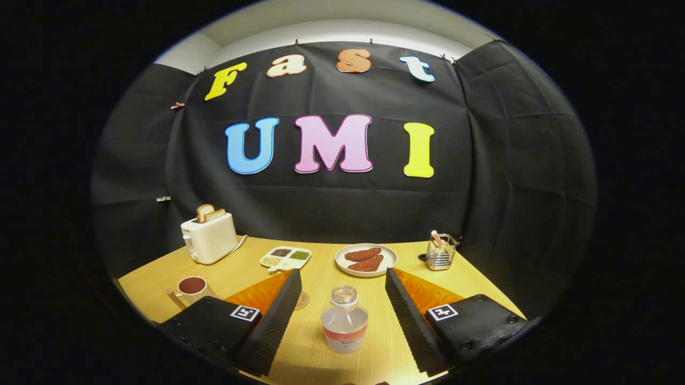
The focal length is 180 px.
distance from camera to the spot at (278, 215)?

approx. 781 millimetres

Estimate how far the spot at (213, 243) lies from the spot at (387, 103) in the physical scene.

approx. 1001 millimetres

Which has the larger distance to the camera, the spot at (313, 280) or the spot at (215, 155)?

the spot at (215, 155)

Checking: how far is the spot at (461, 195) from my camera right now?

approx. 768 millimetres

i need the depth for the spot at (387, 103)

approx. 716 millimetres

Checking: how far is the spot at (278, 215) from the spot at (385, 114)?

approx. 746 millimetres

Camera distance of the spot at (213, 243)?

approx. 459 millimetres

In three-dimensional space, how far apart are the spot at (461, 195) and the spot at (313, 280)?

approx. 813 millimetres

